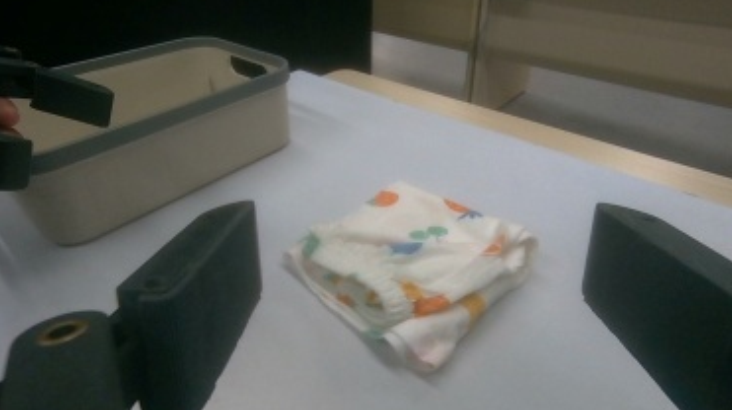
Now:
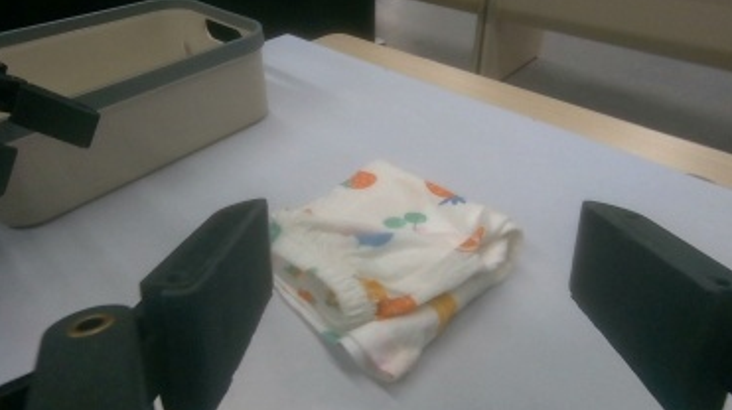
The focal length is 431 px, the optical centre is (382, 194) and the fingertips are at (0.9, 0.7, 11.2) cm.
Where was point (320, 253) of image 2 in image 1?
[358, 261]
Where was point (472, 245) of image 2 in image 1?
[495, 250]
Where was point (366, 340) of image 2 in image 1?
[406, 334]
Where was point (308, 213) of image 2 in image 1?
[341, 227]
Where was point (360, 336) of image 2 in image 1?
[401, 331]
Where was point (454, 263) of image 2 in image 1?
[481, 266]
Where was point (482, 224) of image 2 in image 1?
[501, 232]
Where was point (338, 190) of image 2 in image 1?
[365, 207]
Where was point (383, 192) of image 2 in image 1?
[406, 208]
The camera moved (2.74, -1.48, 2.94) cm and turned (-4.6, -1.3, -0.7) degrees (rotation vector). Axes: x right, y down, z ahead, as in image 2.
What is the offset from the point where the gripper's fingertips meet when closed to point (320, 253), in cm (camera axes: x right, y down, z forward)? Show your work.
Match in image 1: (358, 261)
Lens distortion: small
Corrected for the turn = (358, 261) rotated by (4.6, 1.3, 0.7) degrees = (367, 226)
Disparity in x = 367 - 320 = 47 px
Pixels from centre = 367 - 382 = -15 px
Depth = (focal length * move right - pixels from centre * move ahead) / disparity = (431 * 2.74 - (-15) * 2.94) / 47 = (1180.94 - (-44.1)) / 47 = 1225.04 / 47 = 26.1 cm
Right of the camera = (x - centre x) * depth / focal length = (320 - 382) * 26.1 / 431 = -3.8 cm
Down from the camera = (y - centre y) * depth / focal length = (253 - 194) * 26.1 / 431 = 3.6 cm
From the fingertips = (right, down, depth) - fingertips = (-3.8, 3.6, 26.1) - (0.9, 0.7, 11.2) = (-4.7, 2.9, 14.9) cm
If I closed now, would that point be between the fingertips? no
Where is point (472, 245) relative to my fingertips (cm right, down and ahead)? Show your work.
Match in image 1: (495, 250)
Lens distortion: small
Corrected for the turn = (495, 250) rotated by (4.6, 1.3, 0.7) degrees = (504, 217)
Disparity in x = 504 - 472 = 32 px
Pixels from centre = 504 - 382 = 122 px
Depth = (focal length * move right - pixels from centre * move ahead) / disparity = (431 * 2.74 - 122 * 2.94) / 32 = (1180.94 - 358.68) / 32 = 822.26 / 32 = 25.7 cm
Right of the camera = (x - centre x) * depth / focal length = (472 - 382) * 25.7 / 431 = 5.4 cm
Down from the camera = (y - centre y) * depth / focal length = (245 - 194) * 25.7 / 431 = 3.0 cm
From the fingertips = (right, down, depth) - fingertips = (5.4, 3.0, 25.7) - (0.9, 0.7, 11.2) = (4.5, 2.3, 14.5) cm
If I closed now, would that point be between the fingertips? no
